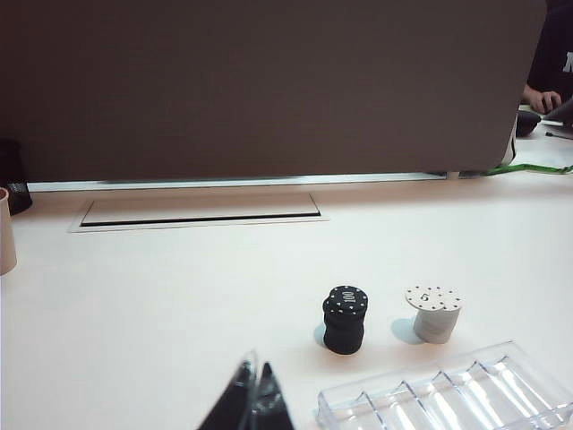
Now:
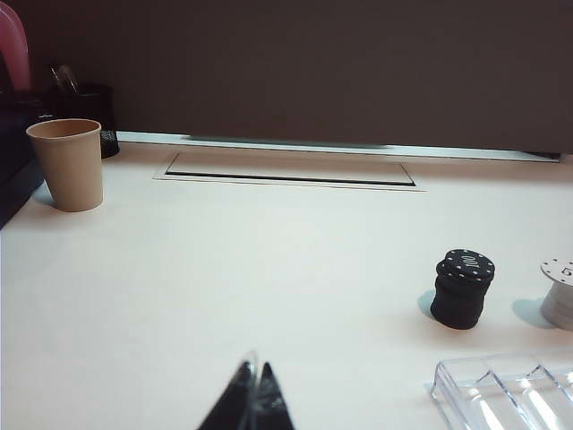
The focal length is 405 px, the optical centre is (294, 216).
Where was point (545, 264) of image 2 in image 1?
[408, 292]
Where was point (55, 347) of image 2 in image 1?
out of view
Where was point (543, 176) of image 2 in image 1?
[431, 195]
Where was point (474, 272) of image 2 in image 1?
[351, 307]
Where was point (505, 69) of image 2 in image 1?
[390, 105]
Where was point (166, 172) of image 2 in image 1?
[81, 224]
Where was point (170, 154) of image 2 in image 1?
[85, 202]
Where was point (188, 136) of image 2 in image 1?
[102, 181]
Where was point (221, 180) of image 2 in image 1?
[137, 227]
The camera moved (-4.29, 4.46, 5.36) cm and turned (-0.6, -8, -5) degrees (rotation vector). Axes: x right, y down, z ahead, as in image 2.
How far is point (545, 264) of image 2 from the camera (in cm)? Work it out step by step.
Same point in image 1: (408, 292)
Lens distortion: small
With the camera's turn undone = (408, 292) rotated by (0.6, 8, 5) degrees = (464, 304)
Parallax in x = 464 - 545 = -81 px
Pixels from centre = 464 - 294 = 170 px
Depth = (focal length × move right - pixels from centre × move ahead) / parallax = (405 × (-4.29) - 170 × 5.36) / (-81) = (-1737.45 - 911.2) / (-81) = -2648.65 / (-81) = 32.7 cm
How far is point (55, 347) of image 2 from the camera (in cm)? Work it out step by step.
Same point in image 1: out of view, so can't triangulate
Depth ≈ 28.9 cm
